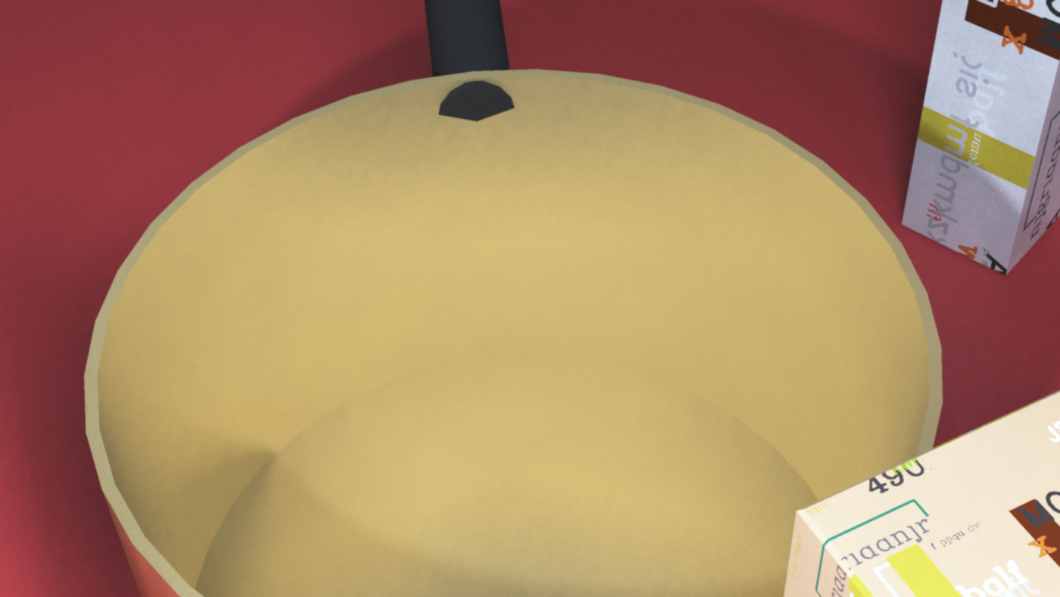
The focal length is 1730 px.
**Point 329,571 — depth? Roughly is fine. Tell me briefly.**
Around 0.50 meters.

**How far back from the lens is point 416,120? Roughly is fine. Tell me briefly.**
Around 0.48 meters.

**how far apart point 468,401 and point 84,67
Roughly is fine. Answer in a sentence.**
I'd say 0.23 meters.

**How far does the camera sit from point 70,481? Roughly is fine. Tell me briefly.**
Somewhere near 0.53 meters.

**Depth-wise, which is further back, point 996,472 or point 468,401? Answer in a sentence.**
Point 468,401, it's more distant.

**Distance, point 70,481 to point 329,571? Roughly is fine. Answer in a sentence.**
I get 0.09 meters.

